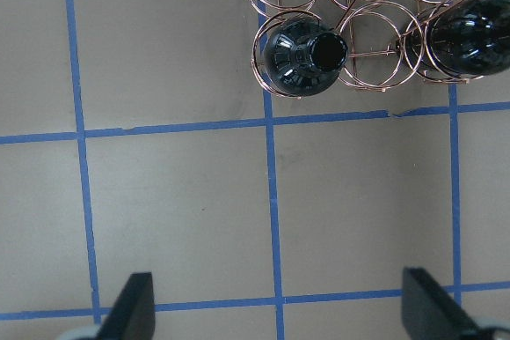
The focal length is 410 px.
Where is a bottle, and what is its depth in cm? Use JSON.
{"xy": [304, 55], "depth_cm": 28.0}
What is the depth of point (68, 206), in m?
0.531
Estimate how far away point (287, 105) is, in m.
0.519
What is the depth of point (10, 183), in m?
0.529
